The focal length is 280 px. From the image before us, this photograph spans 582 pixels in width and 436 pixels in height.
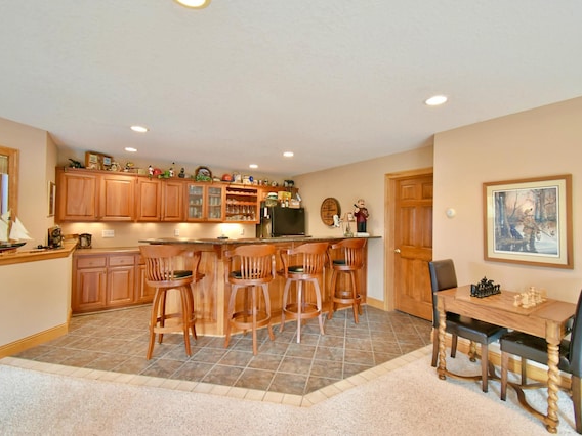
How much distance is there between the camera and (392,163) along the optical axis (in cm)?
428

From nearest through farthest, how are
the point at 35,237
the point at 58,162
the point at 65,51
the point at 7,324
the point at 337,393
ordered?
1. the point at 65,51
2. the point at 337,393
3. the point at 7,324
4. the point at 35,237
5. the point at 58,162

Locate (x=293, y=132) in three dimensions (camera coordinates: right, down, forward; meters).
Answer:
(0.03, -1.04, 3.34)

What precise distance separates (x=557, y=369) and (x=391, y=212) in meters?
2.76

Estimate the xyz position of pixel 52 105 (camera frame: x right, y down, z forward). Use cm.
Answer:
(-229, -108, 268)

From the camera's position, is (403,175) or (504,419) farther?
(403,175)

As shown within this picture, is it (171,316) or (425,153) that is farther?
(425,153)

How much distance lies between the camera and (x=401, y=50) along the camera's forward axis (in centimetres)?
170

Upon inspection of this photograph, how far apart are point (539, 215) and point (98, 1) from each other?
3532 mm

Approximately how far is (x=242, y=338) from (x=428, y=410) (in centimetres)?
206

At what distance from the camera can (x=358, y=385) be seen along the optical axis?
2361 millimetres

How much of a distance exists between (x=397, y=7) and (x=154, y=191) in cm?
460

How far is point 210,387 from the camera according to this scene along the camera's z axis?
2335 mm

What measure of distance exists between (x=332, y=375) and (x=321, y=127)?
255 centimetres

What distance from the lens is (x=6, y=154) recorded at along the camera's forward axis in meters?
3.07

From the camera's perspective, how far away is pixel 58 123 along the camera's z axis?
3169 mm

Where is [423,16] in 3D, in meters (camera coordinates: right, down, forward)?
(0.69, -1.05, 1.42)

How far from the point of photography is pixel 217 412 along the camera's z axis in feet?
6.66

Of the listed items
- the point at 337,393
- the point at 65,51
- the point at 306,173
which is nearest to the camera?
the point at 65,51

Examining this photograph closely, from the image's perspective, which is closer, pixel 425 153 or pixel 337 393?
pixel 337 393

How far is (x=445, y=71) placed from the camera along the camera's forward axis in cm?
193

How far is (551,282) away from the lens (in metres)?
2.43

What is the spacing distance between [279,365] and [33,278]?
282 cm
